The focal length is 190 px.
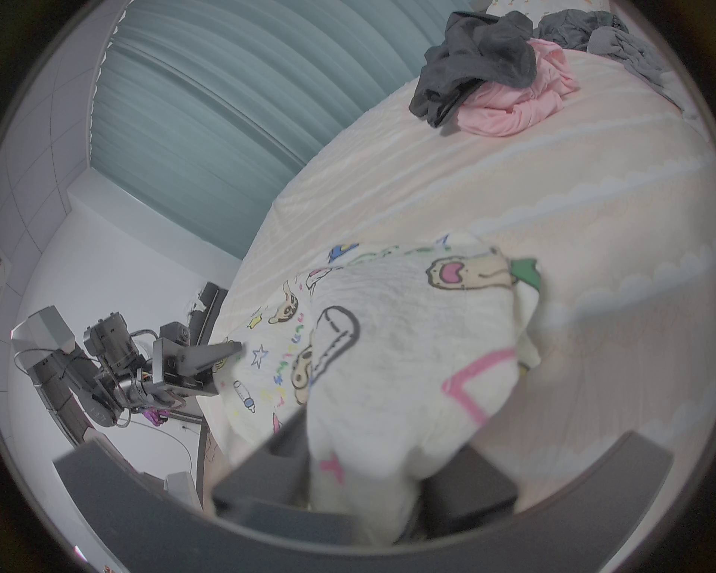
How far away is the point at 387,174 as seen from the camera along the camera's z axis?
0.922ft

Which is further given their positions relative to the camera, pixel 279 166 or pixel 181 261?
pixel 181 261

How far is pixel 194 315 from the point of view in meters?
1.73

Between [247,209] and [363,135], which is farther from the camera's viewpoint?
[247,209]

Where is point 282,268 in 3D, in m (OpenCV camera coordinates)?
(-0.166, -0.040, 0.413)

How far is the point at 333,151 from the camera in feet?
2.38

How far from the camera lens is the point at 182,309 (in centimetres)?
173.1

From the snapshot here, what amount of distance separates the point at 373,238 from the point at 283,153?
1495 mm

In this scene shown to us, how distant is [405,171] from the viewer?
24.9cm

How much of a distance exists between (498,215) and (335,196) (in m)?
0.35

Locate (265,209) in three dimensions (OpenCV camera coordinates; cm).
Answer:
(-88.5, -74.3, 167.2)

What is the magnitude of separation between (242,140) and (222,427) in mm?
1717

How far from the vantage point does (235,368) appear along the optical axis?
0.17 metres

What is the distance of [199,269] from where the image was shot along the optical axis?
1.89 m

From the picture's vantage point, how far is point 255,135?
108.2 cm

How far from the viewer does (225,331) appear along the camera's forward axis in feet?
1.98

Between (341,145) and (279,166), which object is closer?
(341,145)

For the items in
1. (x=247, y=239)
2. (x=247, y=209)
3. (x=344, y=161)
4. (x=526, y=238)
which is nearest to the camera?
(x=526, y=238)

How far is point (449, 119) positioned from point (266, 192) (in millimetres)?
1732

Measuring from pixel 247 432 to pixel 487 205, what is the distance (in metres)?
0.34

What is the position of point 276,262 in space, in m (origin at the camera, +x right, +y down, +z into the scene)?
(-0.206, -0.061, 0.470)

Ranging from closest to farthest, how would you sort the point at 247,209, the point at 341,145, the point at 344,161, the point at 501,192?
the point at 501,192, the point at 344,161, the point at 341,145, the point at 247,209

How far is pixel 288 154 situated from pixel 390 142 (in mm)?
1278
